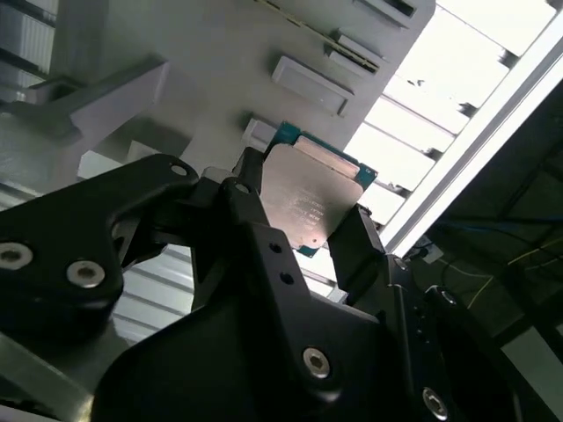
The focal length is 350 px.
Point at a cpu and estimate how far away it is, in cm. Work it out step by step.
Position in the image: (310, 189)
Edges: (262, 166), (344, 216)
Size in pixels = √((344 − 262)² + (216 − 166)²) = 96 px
Physical size ≈ 4.1 cm
Depth = focal length × physical size ÷ size in pixels = 350 × 4.1 ÷ 96 = 14.9 cm
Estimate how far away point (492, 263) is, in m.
1.342
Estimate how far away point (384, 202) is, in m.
0.303
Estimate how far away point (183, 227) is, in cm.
10.3
